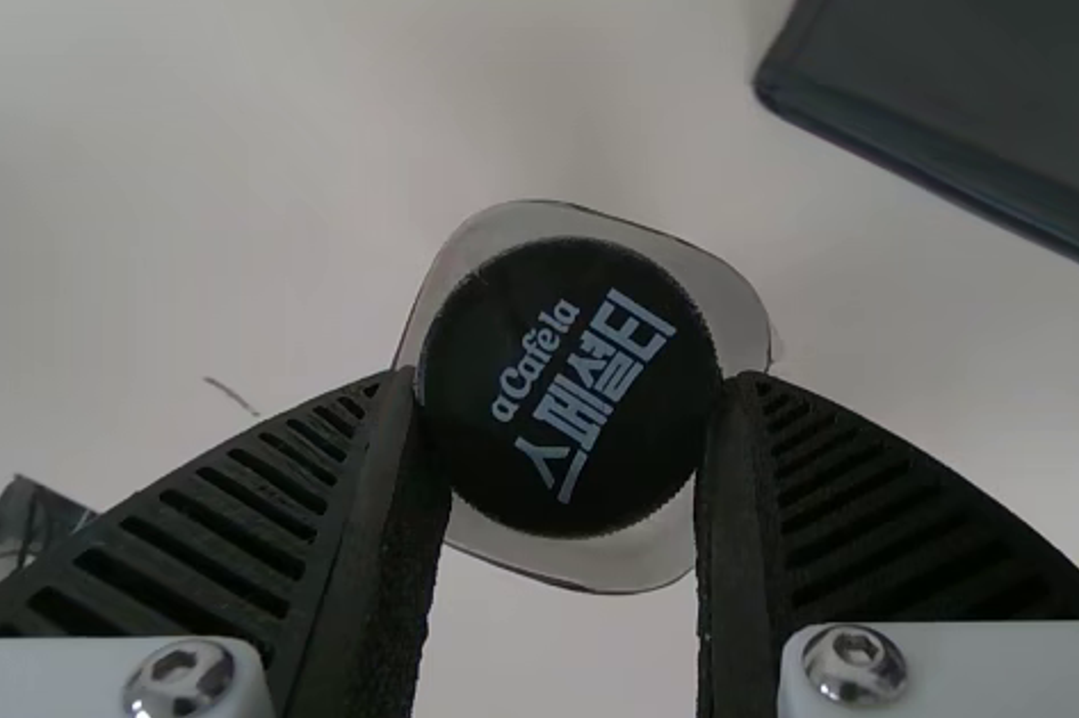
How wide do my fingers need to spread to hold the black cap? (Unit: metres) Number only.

0.036

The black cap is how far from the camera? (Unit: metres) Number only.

0.109

